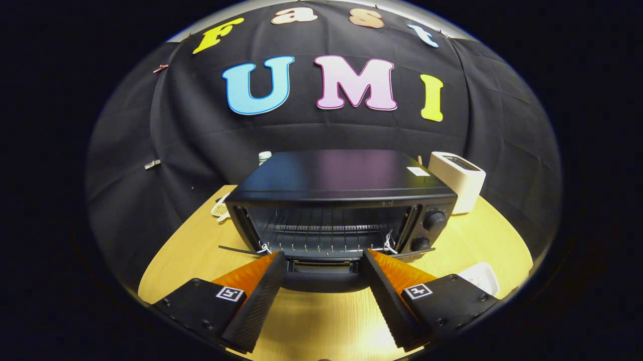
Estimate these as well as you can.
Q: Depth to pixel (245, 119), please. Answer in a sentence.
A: The depth is 59.5 centimeters.
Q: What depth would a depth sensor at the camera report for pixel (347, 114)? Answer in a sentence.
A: The depth is 62.9 centimeters.
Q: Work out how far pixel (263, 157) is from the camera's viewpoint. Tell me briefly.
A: Close to 47.1 centimeters.
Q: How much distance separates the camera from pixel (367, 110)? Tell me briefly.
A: 62.3 centimeters.
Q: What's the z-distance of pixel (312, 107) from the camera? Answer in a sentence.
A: It's roughly 60.4 centimeters from the lens.
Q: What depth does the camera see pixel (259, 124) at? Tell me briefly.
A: 61.4 centimeters.
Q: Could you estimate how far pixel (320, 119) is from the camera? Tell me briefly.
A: About 63.3 centimeters.
